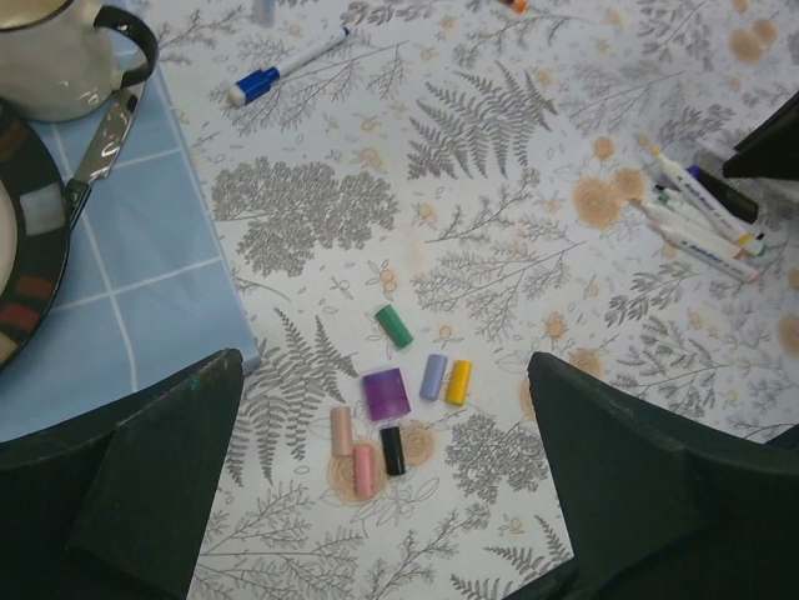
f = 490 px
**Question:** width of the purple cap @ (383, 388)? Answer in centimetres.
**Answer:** 2.6 centimetres.

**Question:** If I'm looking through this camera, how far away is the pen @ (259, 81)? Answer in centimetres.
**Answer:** 35.1 centimetres.

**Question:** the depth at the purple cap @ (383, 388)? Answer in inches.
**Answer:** 12.6 inches.

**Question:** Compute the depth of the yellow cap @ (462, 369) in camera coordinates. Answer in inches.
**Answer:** 13.5 inches.

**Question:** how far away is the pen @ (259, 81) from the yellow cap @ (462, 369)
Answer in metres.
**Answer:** 0.252 metres.

